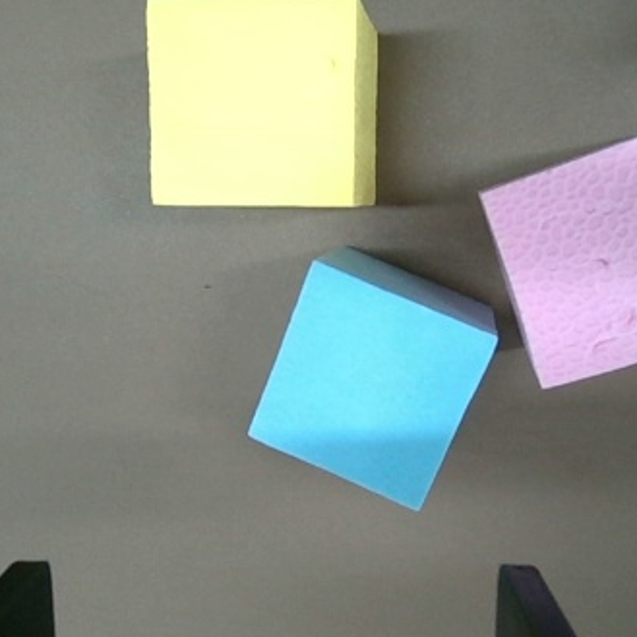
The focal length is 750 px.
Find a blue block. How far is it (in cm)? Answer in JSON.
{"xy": [386, 353], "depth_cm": 21.9}
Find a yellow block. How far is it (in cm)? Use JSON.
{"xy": [262, 82], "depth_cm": 21.3}
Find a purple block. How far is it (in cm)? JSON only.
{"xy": [614, 239], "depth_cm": 20.2}
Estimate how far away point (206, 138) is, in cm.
21.8
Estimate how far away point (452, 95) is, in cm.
26.2
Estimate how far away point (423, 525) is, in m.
0.290
